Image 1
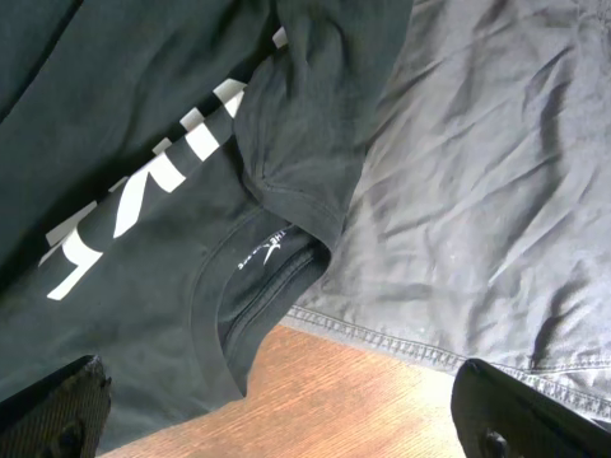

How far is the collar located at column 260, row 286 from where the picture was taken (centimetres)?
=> 30.3 cm
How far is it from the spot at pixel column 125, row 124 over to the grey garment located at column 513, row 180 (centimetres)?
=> 28.7 cm
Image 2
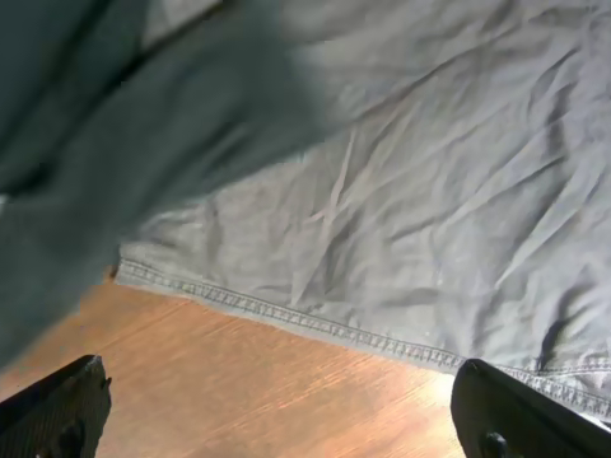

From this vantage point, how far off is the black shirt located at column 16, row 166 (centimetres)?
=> 28.9 cm
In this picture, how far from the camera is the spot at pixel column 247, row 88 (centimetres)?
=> 28.7 cm
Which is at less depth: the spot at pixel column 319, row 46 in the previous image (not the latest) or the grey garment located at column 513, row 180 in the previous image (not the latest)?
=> the spot at pixel column 319, row 46 in the previous image (not the latest)
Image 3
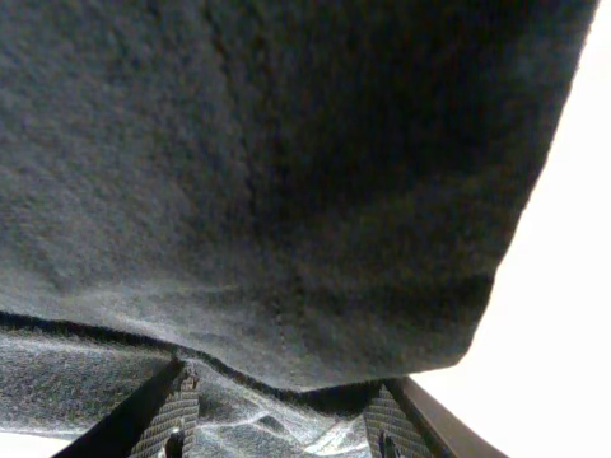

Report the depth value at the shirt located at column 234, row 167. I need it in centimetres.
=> 5.5 cm
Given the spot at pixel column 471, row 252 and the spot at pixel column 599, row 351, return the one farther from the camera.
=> the spot at pixel column 599, row 351
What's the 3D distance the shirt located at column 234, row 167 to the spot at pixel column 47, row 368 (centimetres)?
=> 7.5 cm
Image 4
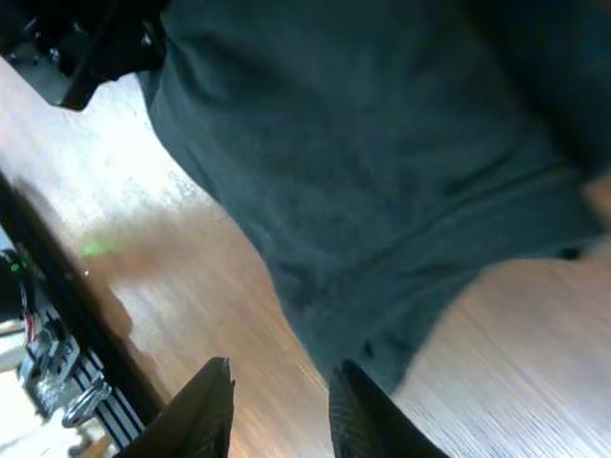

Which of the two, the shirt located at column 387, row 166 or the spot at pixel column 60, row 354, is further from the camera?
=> the spot at pixel column 60, row 354
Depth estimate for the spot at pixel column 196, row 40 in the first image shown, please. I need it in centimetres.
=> 29.0 cm
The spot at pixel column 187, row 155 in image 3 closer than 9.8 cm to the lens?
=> yep
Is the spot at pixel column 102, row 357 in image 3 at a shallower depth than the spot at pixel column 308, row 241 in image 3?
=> nope
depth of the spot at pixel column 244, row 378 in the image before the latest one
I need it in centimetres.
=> 9.2 cm
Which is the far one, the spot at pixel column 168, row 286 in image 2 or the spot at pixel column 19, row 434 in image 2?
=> the spot at pixel column 168, row 286 in image 2
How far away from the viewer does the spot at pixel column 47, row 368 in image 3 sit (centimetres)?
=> 9.3 cm
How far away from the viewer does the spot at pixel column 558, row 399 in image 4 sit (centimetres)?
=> 19.0 cm
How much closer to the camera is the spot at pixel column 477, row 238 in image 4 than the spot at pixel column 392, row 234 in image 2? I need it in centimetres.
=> 12.1 cm
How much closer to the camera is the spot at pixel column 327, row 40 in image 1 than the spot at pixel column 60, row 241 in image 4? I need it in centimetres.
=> 10.7 cm
